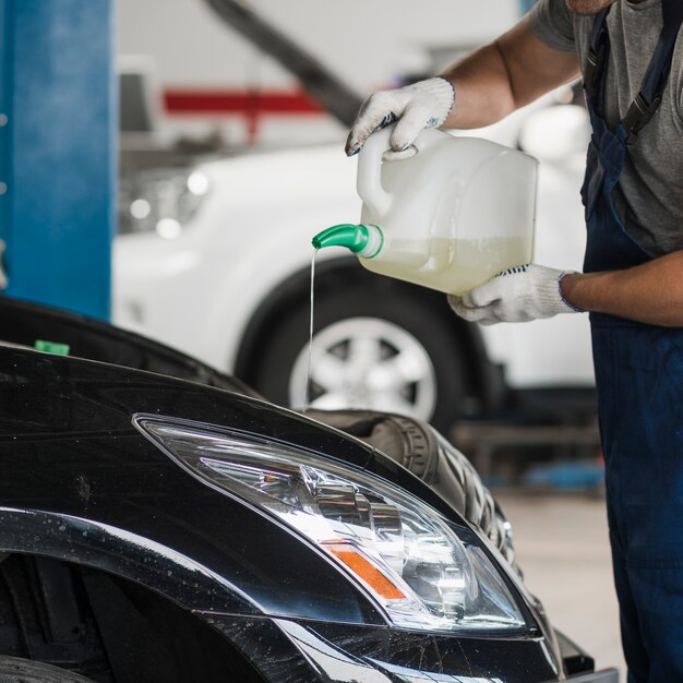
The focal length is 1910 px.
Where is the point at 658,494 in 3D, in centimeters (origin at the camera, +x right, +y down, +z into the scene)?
(43, 21, 261)

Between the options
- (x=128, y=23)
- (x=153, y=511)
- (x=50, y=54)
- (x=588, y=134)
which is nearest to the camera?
(x=153, y=511)

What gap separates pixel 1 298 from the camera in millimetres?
3408

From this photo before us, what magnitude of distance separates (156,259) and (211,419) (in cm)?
434

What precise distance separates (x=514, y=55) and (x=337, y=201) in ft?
10.6

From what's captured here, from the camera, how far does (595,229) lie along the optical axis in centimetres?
282

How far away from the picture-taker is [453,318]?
6.62 meters

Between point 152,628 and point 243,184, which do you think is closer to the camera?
point 152,628

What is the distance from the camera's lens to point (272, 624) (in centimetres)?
201

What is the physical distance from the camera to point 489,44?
11.1 ft

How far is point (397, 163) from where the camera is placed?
291cm

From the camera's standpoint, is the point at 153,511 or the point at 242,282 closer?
the point at 153,511

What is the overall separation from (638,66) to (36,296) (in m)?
2.58

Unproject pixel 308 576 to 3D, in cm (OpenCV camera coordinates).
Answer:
(-4, 25, 205)

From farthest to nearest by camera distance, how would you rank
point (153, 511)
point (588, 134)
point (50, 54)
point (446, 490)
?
point (588, 134), point (50, 54), point (446, 490), point (153, 511)

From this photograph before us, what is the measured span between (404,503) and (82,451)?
0.42 metres

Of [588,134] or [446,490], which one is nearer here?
[446,490]

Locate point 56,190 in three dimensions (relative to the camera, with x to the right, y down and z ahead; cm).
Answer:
(-73, -38, 487)

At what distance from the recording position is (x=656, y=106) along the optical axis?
8.41ft

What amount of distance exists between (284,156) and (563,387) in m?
1.27

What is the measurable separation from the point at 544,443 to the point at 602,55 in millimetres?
4400

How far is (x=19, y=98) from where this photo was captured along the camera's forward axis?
4.79 metres

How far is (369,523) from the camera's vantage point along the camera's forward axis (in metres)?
2.16
